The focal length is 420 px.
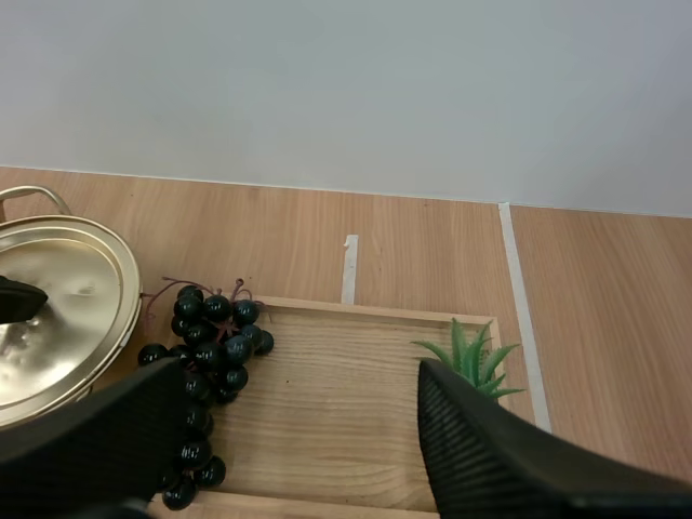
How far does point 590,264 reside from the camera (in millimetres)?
420

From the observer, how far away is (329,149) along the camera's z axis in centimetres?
41.5

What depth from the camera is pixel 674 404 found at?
34.6 centimetres

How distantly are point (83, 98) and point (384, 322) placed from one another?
13.52 inches

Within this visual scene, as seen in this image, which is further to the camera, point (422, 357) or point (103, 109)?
point (103, 109)

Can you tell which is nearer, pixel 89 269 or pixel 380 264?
pixel 89 269

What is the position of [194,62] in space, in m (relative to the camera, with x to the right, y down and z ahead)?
(-0.128, -0.167, 0.343)

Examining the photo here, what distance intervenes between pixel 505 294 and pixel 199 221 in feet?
1.034

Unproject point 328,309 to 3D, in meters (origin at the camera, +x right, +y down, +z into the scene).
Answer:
(-0.017, 0.039, 0.358)

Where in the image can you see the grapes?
(208, 351)

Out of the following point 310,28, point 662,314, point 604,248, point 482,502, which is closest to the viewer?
point 482,502

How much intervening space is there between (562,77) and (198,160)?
1.145 feet

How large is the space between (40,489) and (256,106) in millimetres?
362

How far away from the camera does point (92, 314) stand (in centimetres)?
29.8

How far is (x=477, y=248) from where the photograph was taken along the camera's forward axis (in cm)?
42.7

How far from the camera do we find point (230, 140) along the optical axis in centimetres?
41.3

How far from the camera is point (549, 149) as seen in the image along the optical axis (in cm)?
39.5

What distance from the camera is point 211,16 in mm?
311
